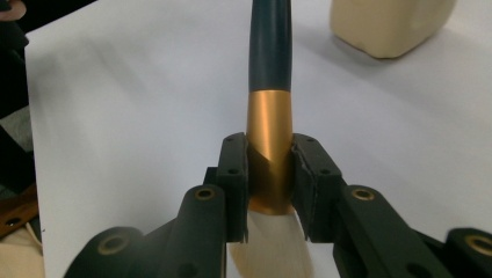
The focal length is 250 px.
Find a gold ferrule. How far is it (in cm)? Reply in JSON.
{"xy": [268, 131], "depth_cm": 8.0}
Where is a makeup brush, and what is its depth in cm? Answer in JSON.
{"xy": [272, 256], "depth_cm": 7.7}
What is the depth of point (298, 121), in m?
0.21
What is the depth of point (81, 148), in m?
0.25
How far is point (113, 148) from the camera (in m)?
0.24
